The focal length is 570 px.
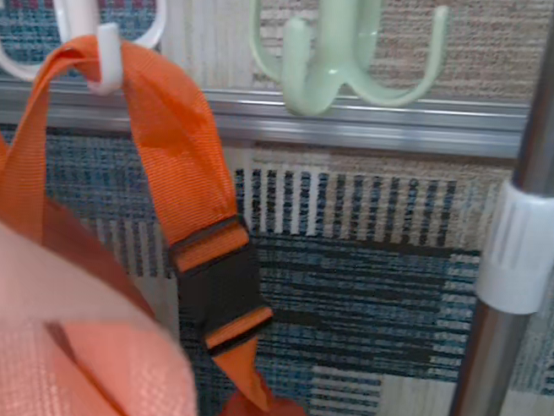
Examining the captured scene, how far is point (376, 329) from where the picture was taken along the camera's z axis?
0.577m

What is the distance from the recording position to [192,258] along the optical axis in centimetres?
30.9

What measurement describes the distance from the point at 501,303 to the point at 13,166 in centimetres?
22.4

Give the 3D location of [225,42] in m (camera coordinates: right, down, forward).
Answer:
(-0.044, -0.124, 0.457)

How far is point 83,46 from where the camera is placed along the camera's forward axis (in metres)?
0.236

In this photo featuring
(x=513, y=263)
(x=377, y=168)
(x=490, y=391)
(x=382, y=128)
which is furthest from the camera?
(x=377, y=168)

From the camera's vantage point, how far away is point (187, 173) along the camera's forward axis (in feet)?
0.988

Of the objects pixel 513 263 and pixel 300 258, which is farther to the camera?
pixel 300 258

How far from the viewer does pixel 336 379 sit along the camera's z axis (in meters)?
0.609

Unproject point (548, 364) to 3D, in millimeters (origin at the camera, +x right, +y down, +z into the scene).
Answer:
(249, 138, 575)

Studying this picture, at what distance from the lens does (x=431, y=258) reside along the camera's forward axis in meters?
0.537

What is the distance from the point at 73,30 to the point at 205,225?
4.67 inches

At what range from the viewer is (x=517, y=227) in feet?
0.813

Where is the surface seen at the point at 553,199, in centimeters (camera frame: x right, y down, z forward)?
(10.7, -0.3, 24.2)

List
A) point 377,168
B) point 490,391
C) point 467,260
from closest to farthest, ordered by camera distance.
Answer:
point 490,391 < point 377,168 < point 467,260

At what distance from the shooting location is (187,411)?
0.092 meters

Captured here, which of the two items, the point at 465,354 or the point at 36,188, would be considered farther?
the point at 465,354

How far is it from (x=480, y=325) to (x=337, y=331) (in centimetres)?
31.6

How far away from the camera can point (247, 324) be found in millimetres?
333

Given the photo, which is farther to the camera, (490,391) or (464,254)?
(464,254)

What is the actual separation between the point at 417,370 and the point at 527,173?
0.391 meters

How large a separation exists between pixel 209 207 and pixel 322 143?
0.158 m

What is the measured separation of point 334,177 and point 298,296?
12.5 centimetres
